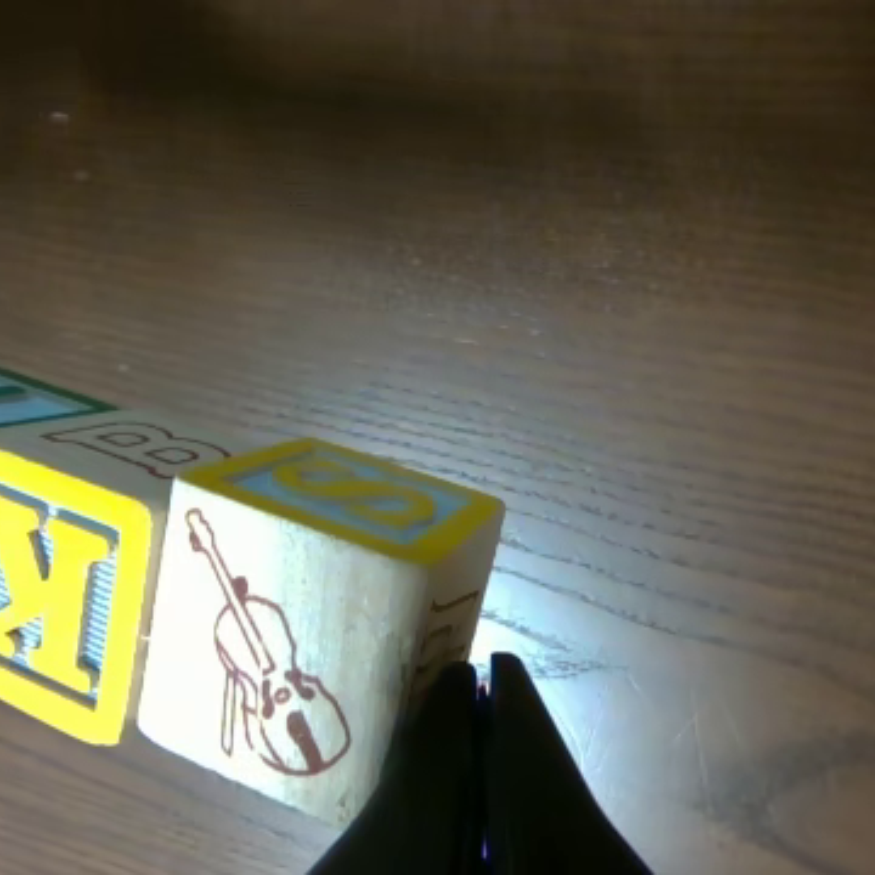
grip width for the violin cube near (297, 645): 3.2 cm
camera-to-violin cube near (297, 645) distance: 8.0 cm
